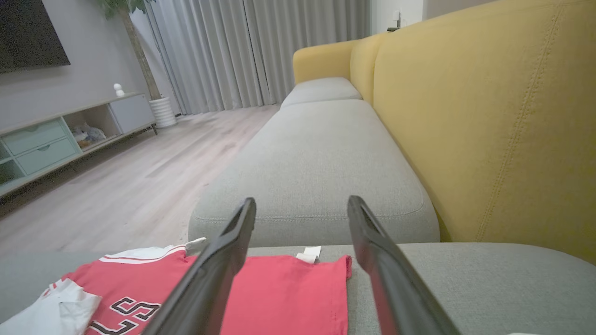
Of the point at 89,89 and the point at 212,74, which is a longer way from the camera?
the point at 212,74
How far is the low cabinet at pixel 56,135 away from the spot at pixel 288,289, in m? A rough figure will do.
2.4 meters
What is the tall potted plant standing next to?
It stands on the floor next to the grey curtains and the end of the low cabinet.
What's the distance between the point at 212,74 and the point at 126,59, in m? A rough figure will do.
1.0 meters
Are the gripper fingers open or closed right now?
The gripper fingers are open, with a gap between them.
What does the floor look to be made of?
Light wood or wood-look planks
